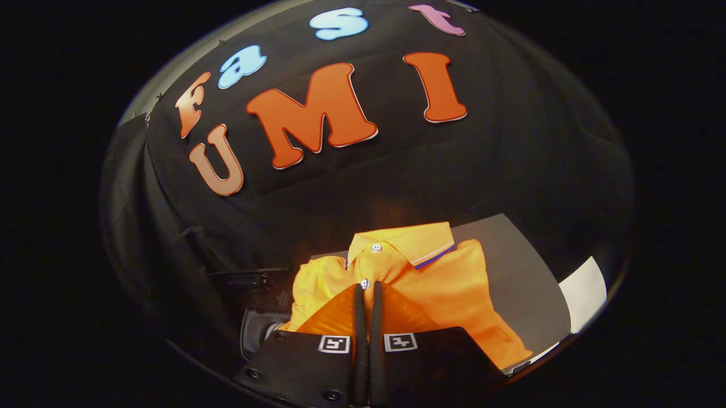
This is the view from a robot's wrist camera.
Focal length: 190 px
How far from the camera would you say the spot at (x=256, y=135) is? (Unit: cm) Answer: ~51.3 cm
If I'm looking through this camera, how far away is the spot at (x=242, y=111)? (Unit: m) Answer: ~0.454 m
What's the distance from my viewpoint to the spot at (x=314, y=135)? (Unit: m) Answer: ~0.534 m
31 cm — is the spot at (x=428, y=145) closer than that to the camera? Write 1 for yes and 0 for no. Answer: 0
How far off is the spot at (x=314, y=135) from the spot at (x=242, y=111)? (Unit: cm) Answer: ~31.9 cm
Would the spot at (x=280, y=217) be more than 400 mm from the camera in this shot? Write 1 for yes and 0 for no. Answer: 1
